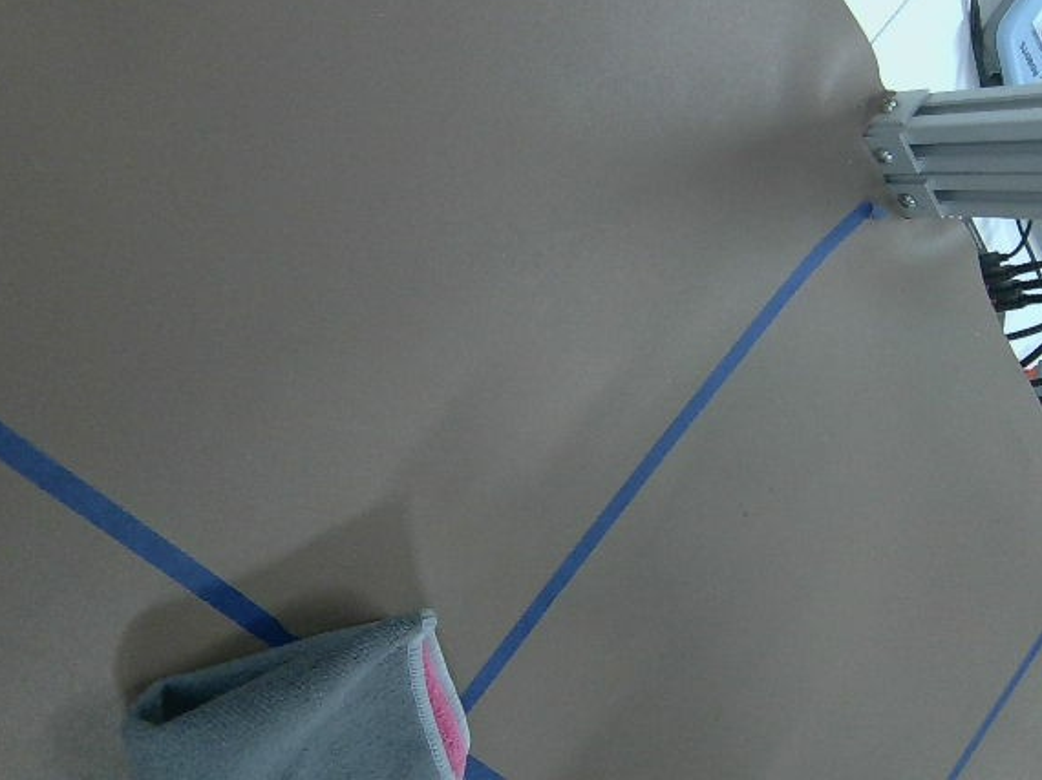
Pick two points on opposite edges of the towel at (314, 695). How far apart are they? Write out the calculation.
Actual size ≈ 13.0 cm
Edges: (141, 695), (456, 695)
Size in pixels = 456 − 141 = 315 px
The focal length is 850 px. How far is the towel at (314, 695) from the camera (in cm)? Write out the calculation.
Distance from the camera = focal length × actual size ÷ size in pixels = 850 × 13.0 ÷ 315 = 35.1 cm
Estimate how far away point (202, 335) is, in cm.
31.3
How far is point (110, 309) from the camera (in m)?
0.297
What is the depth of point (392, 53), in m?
0.329
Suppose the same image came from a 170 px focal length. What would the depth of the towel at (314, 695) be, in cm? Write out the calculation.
Distance from the camera = focal length × actual size ÷ size in pixels = 170 × 13.0 ÷ 315 = 7.0 cm
